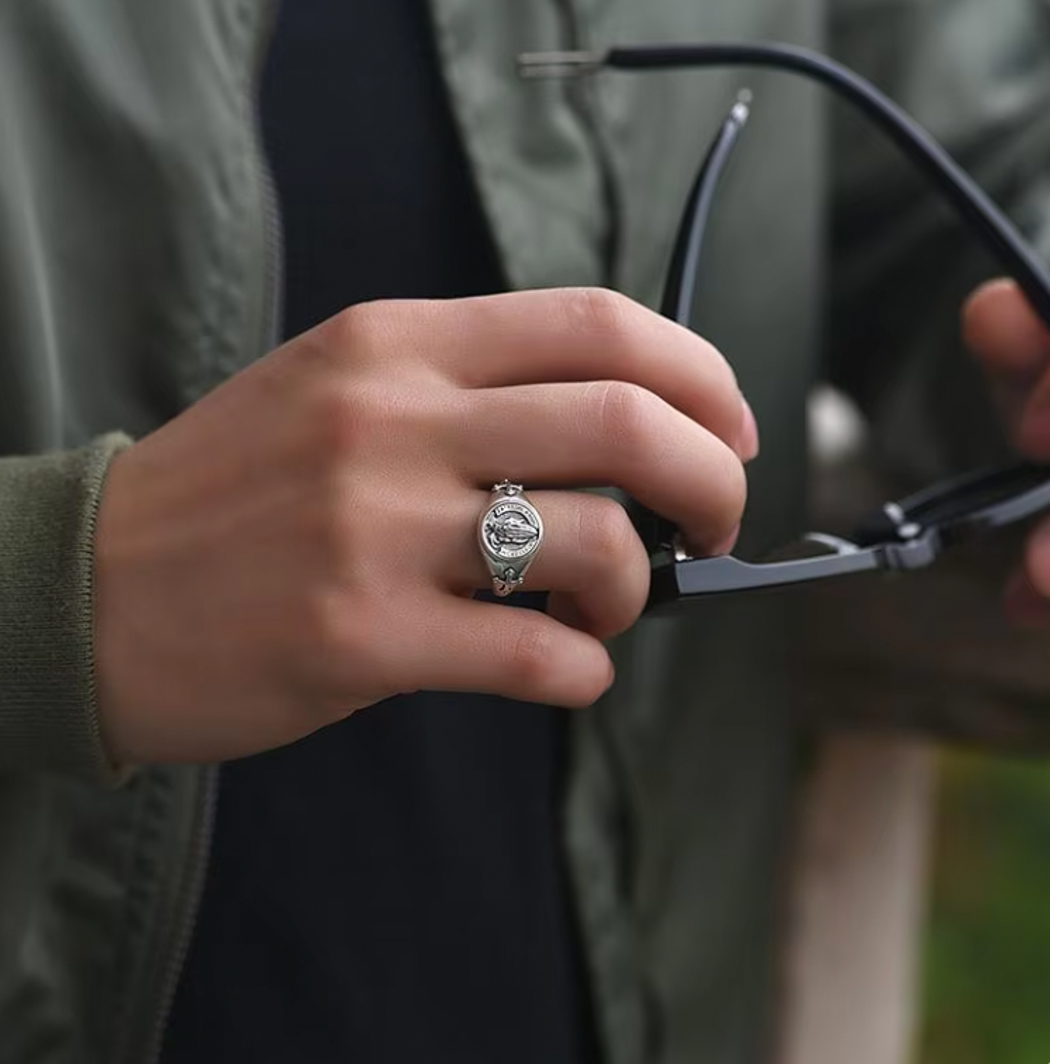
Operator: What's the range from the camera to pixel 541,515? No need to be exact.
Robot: Approx. 35 centimetres
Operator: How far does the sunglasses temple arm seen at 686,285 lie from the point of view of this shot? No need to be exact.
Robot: Approx. 40 centimetres
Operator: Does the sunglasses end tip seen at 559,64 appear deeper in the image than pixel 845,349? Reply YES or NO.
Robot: NO
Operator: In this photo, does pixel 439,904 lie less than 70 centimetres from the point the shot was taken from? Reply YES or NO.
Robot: YES
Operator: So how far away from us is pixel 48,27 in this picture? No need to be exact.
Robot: Approx. 41 centimetres
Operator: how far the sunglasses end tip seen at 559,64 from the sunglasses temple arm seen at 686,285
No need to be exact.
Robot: Approx. 8 centimetres
